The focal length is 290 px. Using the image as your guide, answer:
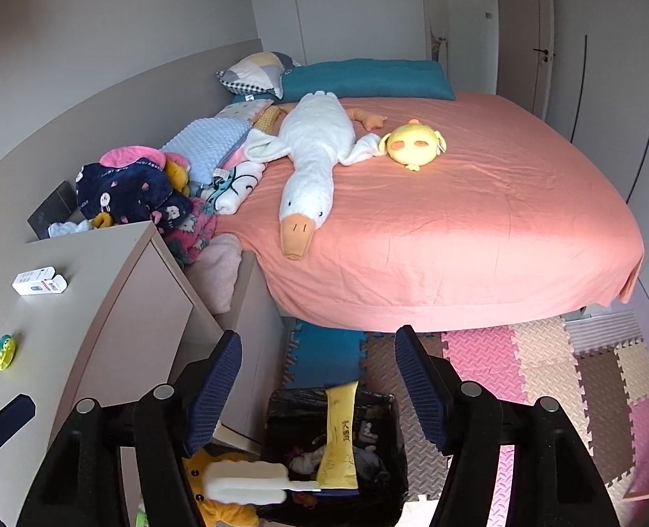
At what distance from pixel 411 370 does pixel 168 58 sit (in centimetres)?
146.5

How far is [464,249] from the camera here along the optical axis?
69.8 centimetres

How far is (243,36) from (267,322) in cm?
220.6

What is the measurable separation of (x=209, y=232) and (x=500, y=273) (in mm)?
822

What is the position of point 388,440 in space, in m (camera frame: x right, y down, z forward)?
(0.170, 0.464, 0.645)

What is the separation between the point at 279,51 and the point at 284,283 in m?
2.451

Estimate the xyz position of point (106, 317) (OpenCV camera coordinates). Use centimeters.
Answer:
(-24.8, 6.2, 25.6)

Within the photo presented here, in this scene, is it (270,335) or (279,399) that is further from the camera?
(270,335)

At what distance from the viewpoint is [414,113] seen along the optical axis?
127.6cm

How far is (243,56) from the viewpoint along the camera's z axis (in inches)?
67.12

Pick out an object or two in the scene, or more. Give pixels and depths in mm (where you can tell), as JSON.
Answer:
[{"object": "wrapper", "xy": [340, 437], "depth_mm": 275}, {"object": "bed", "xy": [459, 226], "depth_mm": 696}, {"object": "yellow star plush", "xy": [223, 518]}]

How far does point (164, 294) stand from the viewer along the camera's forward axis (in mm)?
378

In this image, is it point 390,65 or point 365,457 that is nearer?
point 365,457

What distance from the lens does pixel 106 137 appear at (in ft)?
2.193

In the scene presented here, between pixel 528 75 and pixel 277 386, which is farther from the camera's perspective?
pixel 528 75

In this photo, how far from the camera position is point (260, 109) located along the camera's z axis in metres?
1.299

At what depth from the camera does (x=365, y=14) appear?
6.112 feet

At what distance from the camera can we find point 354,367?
934mm
